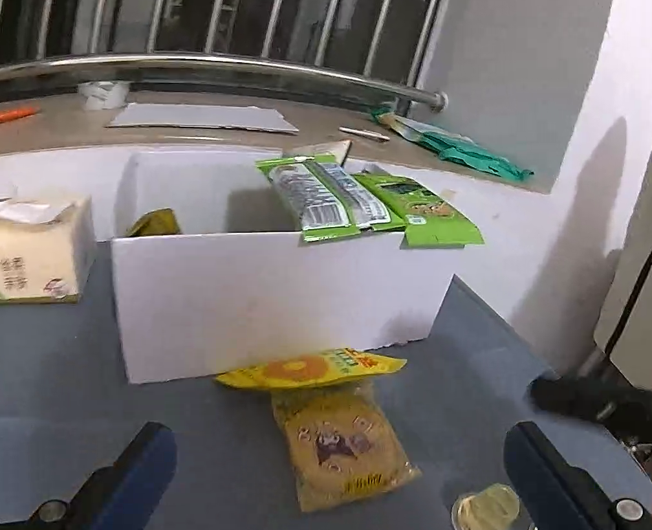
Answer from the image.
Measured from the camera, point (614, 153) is 71 centimetres away.
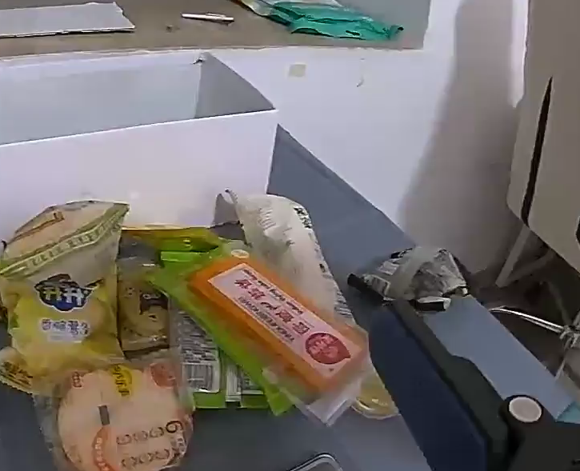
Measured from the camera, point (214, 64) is 56 centimetres away.
